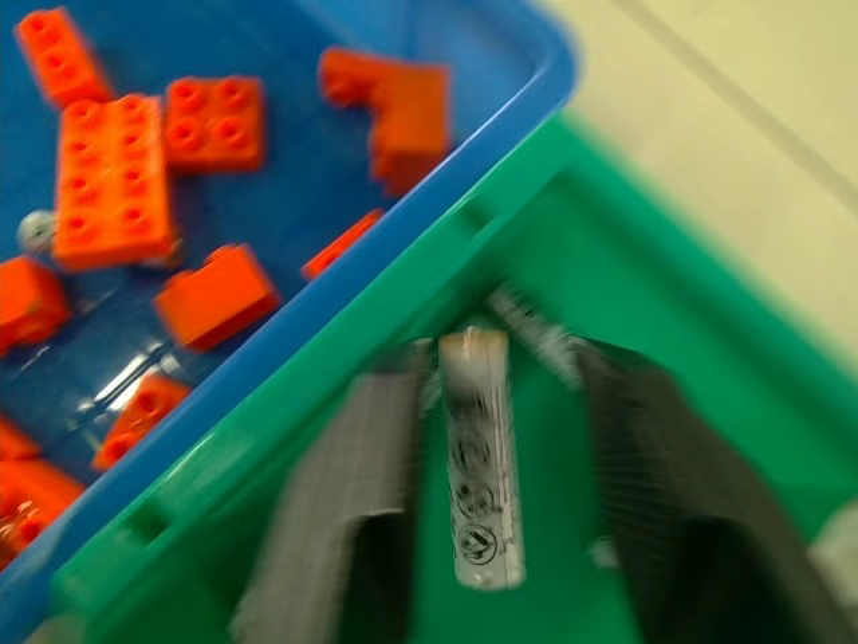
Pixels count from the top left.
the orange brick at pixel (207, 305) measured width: 2.1 centimetres
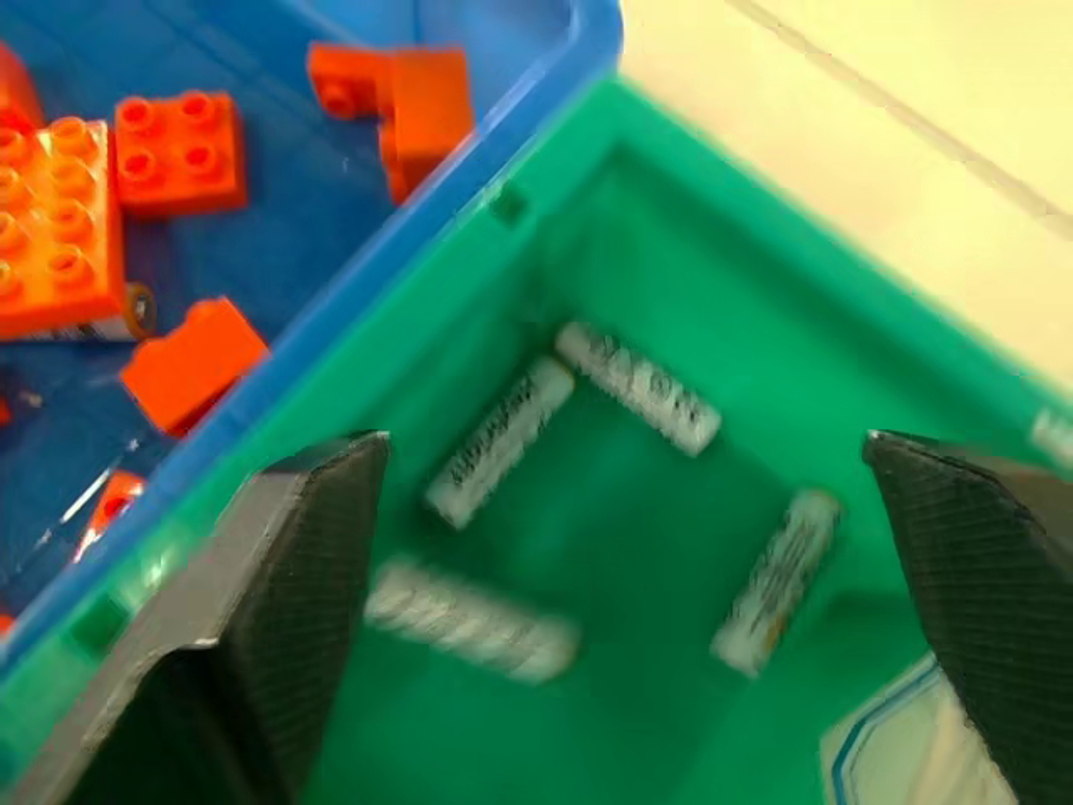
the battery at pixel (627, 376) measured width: 1.4 centimetres
